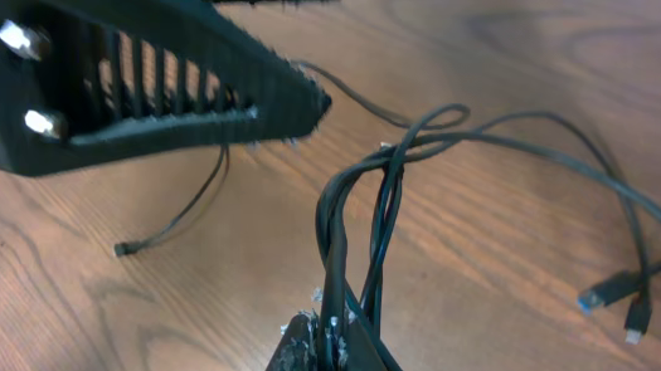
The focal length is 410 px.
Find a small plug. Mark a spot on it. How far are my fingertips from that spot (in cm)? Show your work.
Where the fingertips would meet: pixel (316, 356), depth ≈ 9.5 cm
Small plug: pixel (613, 289), depth ≈ 30.1 cm
Ahead = object depth - fingertip depth = 30.1 - 9.5 = 20.6 cm
Right of the fingertips ≈ 22.1 cm
Down from the fingertips ≈ 2.7 cm
Distance = √(ahead² + right² + down²) = √(20.6² + 22.1² + 2.7²) = 30.3 cm
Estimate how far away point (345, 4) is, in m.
0.506
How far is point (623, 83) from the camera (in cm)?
35.6
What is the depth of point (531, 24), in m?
0.408
